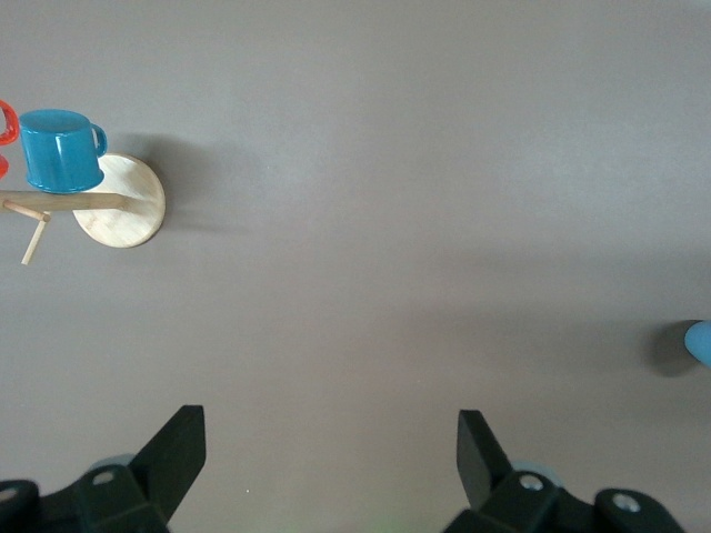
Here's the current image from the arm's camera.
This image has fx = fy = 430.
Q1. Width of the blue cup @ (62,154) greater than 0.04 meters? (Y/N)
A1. Y

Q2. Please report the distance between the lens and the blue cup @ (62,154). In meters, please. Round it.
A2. 0.45 meters

